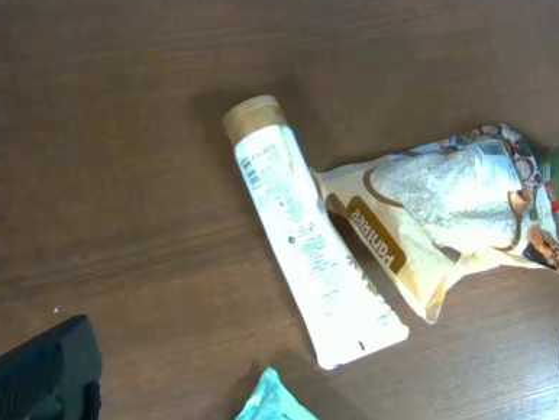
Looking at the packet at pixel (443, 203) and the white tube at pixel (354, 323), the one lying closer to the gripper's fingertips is the white tube.
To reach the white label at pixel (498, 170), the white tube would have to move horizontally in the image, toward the right.
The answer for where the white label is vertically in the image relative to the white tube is up.
